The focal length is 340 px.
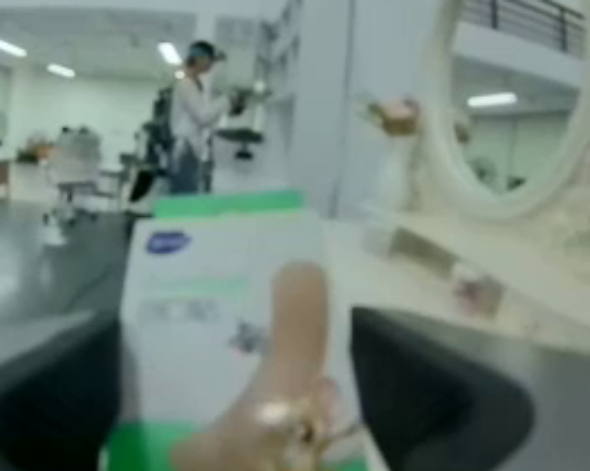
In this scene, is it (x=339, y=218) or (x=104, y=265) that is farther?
(x=104, y=265)

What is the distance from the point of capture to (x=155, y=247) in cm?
10.7

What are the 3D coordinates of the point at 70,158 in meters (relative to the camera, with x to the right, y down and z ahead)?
(-2.012, -0.622, 2.571)

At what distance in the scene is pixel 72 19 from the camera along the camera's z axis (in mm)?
2867

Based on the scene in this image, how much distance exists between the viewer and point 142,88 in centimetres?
500.7

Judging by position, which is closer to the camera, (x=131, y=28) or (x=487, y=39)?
(x=487, y=39)

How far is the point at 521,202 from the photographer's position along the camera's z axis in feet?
1.943

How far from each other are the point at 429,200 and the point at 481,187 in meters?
0.164

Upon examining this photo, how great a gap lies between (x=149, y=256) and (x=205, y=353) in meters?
0.036

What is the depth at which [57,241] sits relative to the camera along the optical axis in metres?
2.386

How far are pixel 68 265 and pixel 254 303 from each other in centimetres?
249.0

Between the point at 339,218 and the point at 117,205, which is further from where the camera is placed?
the point at 117,205

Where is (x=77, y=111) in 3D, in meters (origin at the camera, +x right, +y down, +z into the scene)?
(-3.765, -2.036, 4.802)

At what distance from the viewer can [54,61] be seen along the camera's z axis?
13.819 feet

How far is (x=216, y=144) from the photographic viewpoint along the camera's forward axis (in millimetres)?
2723

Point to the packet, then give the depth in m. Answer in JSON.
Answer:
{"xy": [236, 375], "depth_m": 0.090}

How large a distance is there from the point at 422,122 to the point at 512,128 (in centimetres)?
25.4

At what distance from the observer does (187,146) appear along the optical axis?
7.317ft
